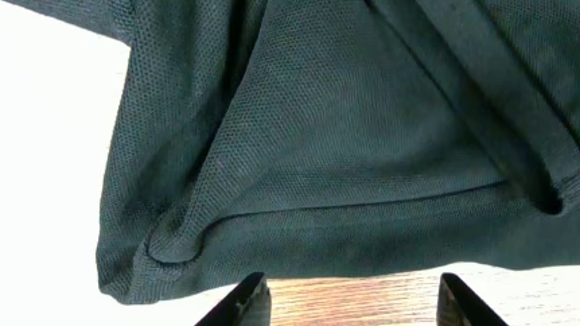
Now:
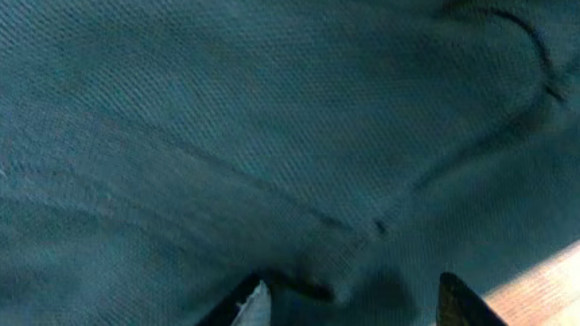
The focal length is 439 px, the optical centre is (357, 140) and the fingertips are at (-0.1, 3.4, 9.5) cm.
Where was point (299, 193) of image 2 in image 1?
[579, 133]
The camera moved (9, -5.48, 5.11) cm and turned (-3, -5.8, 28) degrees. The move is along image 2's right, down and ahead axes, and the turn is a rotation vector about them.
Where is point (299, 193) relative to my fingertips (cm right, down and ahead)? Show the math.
Same point in image 1: (579, 133)
Lens distortion: small
Without the rotation = (579, 133) rotated by (3, 5.8, -28) degrees = (601, -12)
Parallax in x = 601 - 299 = 302 px
Pixels from centre = 601 - 357 = 244 px
Depth = (focal length × move right - pixels from centre × move ahead) / parallax = (439 × 9 - 244 × 5.11) / 302 = (3951 - 1246.84) / 302 = 2704.16 / 302 = 9.0 cm
Right of the camera = (x - centre x) × depth / focal length = (299 - 357) × 9.0 / 439 = -1.2 cm
Down from the camera = (y - centre y) × depth / focal length = (193 - 140) × 9.0 / 439 = 1.1 cm
Offset = (right, down, depth) - fingertips = (-1.2, 1.1, 9.0) - (-0.1, 3.4, 9.5) = (-1.1, -2.3, -0.5) cm
If I closed now, would that point be between the fingertips? no
